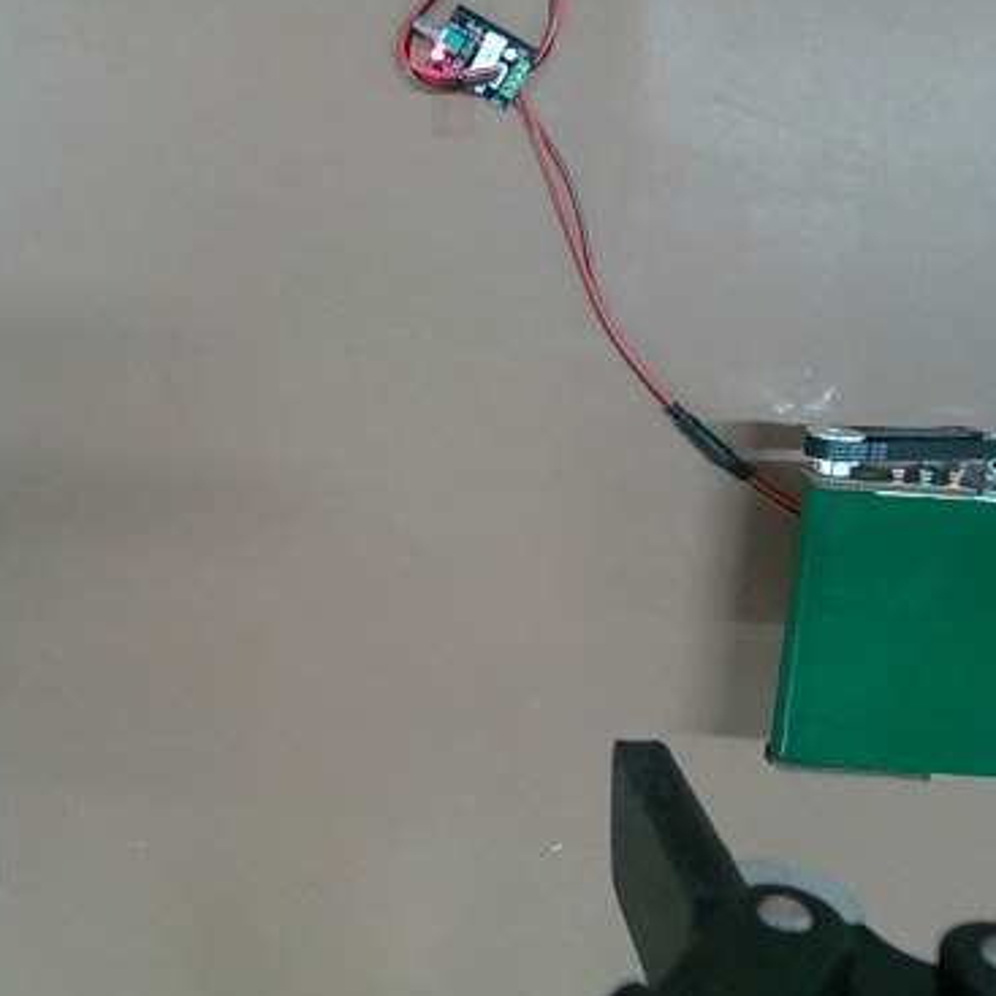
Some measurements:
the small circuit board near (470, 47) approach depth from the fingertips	399 millimeters
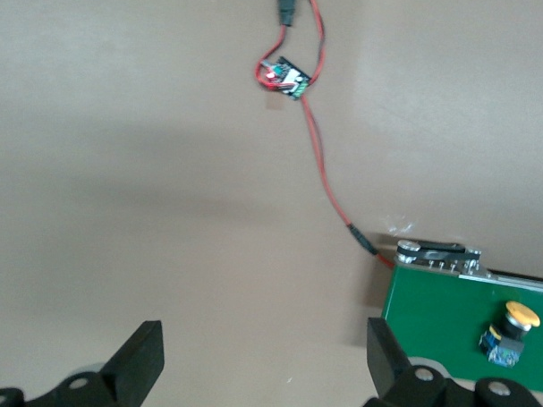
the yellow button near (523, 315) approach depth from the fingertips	265 millimeters
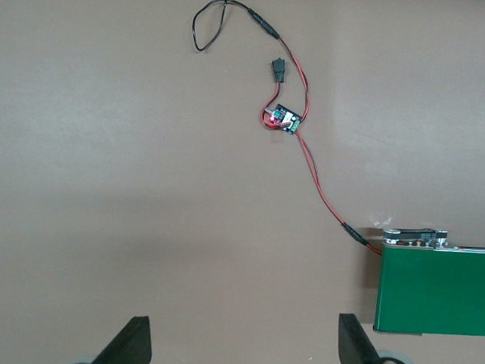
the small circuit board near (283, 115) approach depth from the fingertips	408 millimeters
